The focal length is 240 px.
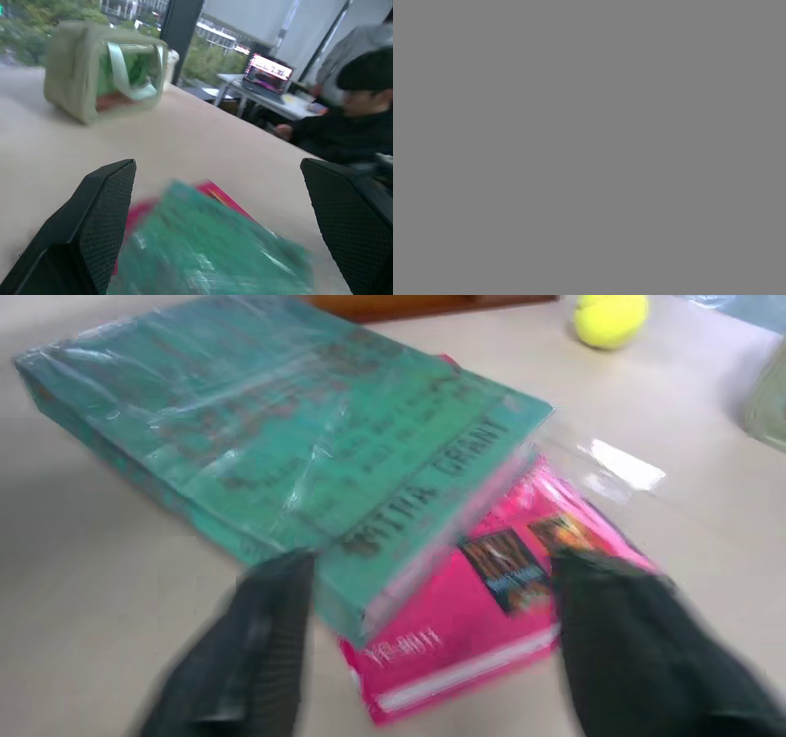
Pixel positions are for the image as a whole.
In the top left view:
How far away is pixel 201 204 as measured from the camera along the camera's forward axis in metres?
0.26

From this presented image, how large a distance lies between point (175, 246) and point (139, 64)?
0.37 meters

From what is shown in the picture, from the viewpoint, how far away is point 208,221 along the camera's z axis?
0.24 meters

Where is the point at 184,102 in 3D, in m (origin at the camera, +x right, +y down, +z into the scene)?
(-0.036, -0.140, 0.698)

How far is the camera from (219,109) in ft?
2.50

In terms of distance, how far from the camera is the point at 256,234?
25.3cm

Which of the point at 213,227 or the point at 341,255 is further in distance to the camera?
the point at 213,227

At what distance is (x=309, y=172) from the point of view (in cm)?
9.6

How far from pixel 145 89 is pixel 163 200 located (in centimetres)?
30.6

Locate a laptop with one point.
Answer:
(266, 65)

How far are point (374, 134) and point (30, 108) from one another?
105.3cm

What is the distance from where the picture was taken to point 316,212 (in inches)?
3.54

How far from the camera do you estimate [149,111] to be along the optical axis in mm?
555

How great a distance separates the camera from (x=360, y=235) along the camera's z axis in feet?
0.22

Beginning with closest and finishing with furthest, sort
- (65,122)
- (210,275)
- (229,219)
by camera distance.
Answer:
(210,275) < (229,219) < (65,122)

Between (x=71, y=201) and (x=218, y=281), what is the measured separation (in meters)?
0.16

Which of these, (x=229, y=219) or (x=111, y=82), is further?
(x=111, y=82)

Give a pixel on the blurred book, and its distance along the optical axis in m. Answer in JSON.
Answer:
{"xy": [215, 246], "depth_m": 0.216}

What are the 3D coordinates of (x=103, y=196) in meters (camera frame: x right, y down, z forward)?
(-0.027, 0.013, 0.069)
